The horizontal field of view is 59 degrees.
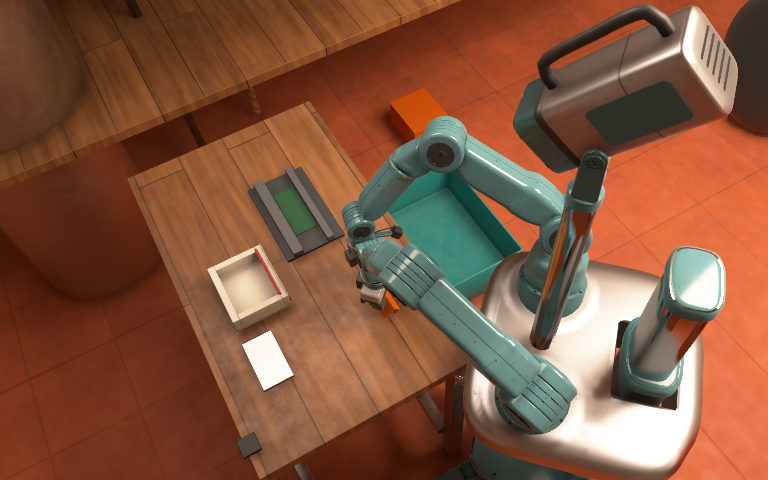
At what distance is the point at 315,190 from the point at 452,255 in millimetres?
949

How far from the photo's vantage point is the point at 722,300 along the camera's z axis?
1138 mm

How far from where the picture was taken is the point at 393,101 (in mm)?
3046

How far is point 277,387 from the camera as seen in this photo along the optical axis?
160.9 cm

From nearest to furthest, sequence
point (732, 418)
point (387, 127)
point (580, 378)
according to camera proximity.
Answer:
1. point (580, 378)
2. point (732, 418)
3. point (387, 127)

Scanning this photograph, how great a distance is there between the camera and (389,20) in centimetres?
226.3

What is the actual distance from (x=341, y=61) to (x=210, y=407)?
1.840 metres

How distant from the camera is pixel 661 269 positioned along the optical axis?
2.643 meters

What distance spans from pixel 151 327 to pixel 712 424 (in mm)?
2056

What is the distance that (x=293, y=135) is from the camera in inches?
81.23

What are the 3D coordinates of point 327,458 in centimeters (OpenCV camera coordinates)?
(-19.2, 74.1, 230.7)

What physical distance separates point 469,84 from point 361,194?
193.1 cm

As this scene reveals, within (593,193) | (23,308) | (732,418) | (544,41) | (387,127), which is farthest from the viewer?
(544,41)

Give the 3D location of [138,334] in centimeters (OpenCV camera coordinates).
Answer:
(-94.5, 36.4, 261.7)

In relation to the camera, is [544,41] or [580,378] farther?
[544,41]

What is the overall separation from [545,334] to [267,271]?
0.712 m

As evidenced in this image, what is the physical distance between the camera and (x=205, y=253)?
72.35 inches

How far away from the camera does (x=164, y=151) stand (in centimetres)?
314.7

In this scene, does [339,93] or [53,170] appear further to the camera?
[339,93]

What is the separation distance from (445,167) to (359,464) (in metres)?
1.295

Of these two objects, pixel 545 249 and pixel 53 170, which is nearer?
pixel 545 249

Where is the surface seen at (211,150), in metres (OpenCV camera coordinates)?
(-0.519, -0.270, 2.048)

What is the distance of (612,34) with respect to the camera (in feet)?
11.211
